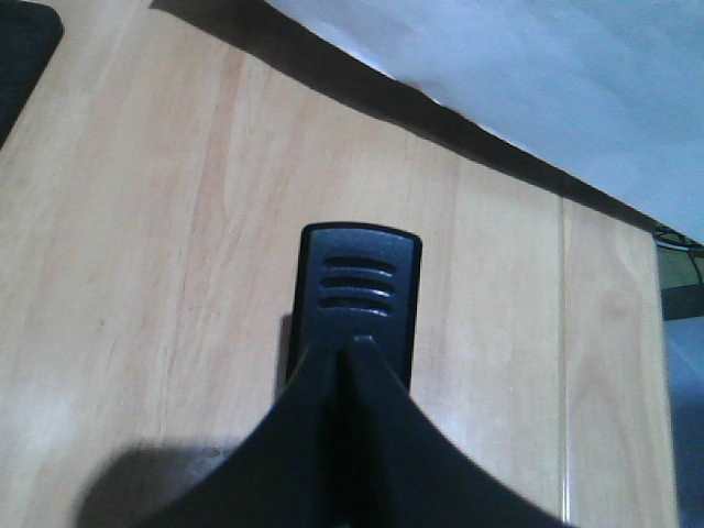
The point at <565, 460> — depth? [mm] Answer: 199 millimetres
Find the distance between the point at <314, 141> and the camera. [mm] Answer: 255 millimetres
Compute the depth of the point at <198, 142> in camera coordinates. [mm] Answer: 254 millimetres
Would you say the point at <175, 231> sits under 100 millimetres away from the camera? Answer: no
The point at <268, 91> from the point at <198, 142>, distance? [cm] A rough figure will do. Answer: 4 centimetres
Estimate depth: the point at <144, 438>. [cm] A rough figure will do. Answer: 20 centimetres
